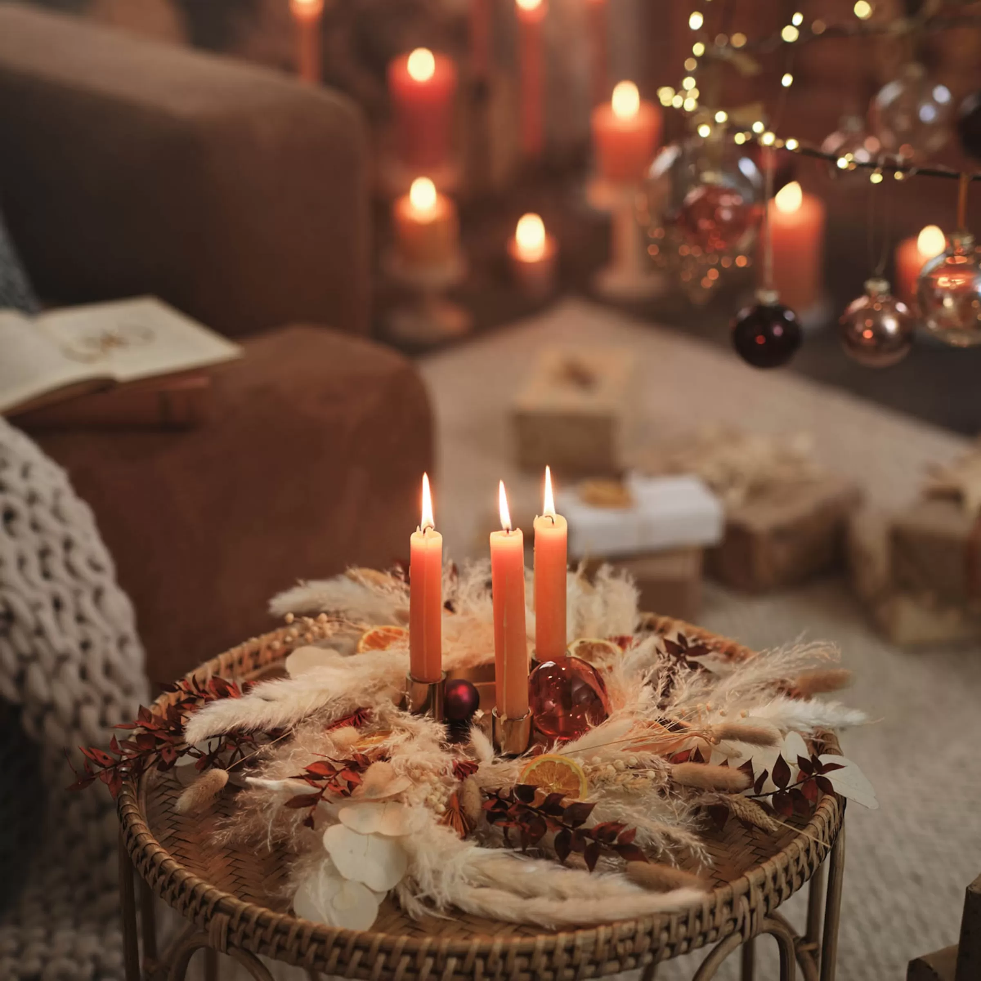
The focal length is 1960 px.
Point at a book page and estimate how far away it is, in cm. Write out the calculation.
Position in the image: (135, 339)
Opposite edges: (37, 322), (239, 351)
Size in the image = √((239 - 37)² + (351 - 322)²) = 204 px
True size ≈ 19.8 cm
Distance from the camera = focal length × true size / size in the image = 1960 × 19.8 / 204 = 190.2 cm
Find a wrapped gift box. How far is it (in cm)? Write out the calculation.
Position in the image: (785, 534)
Opposite edges: (712, 575), (857, 491)
Size in the image = √((857 - 712)² + (575 - 491)²) = 168 px
True size ≈ 19.0 cm
Distance from the camera = focal length × true size / size in the image = 1960 × 19.0 / 168 = 221.7 cm
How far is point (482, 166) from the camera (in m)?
3.475
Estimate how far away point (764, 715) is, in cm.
138.9
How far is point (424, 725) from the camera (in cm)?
137.6
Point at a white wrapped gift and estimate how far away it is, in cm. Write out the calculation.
Position in the image: (646, 518)
Opposite edges: (569, 530), (720, 508)
Size in the image = √((720 - 569)² + (530 - 508)²) = 153 px
True size ≈ 16.5 cm
Distance from the camera = focal length × true size / size in the image = 1960 × 16.5 / 153 = 211.4 cm
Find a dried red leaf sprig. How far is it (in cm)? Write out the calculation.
Position in the image: (169, 738)
Opposite edges: (75, 773), (281, 730)
Size in the image = √((281 - 75)² + (773 - 730)²) = 210 px
True size ≈ 15.0 cm
Distance from the camera = focal length × true size / size in the image = 1960 × 15.0 / 210 = 140.0 cm
